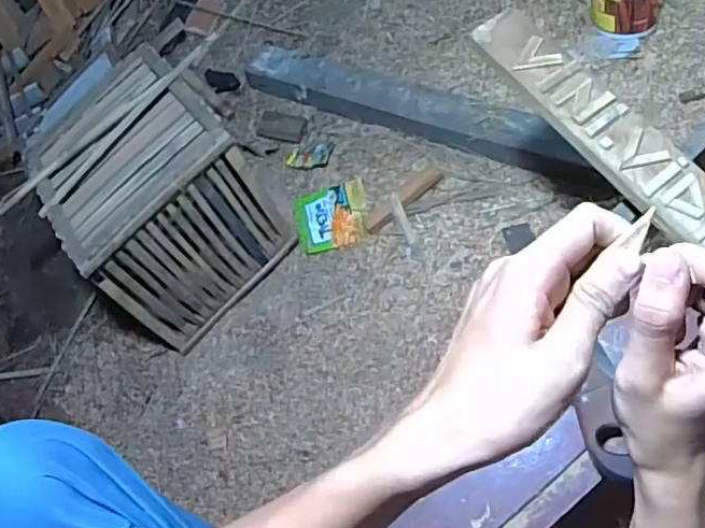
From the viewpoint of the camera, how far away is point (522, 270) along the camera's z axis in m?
0.27

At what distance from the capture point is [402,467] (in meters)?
0.27

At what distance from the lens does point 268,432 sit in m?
1.40

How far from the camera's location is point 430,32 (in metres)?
1.70

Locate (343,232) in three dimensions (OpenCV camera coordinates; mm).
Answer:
(-20, -71, 1515)

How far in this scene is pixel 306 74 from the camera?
1664mm

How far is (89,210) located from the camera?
4.164ft

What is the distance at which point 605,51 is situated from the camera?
1.47 m

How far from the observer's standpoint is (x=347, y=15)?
1.83 m

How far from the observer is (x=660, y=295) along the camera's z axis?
25.7 cm
